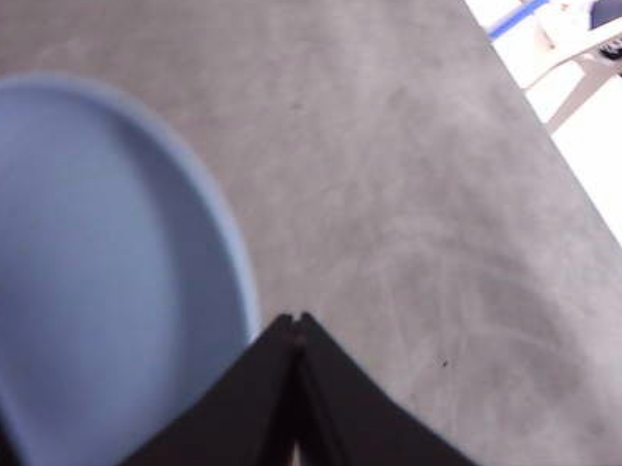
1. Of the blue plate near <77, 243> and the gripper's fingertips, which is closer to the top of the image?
The blue plate near <77, 243> is closer to the top edge than the gripper's fingertips.
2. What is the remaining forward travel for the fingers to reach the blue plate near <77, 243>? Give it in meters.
I'd say 0.204 m.
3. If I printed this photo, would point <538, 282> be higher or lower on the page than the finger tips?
In the photo, point <538, 282> appears higher than the finger tips.
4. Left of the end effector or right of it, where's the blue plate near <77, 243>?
Left, that's it.
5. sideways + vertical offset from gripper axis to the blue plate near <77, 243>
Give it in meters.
Go 0.103 m to the left and 0.070 m down.
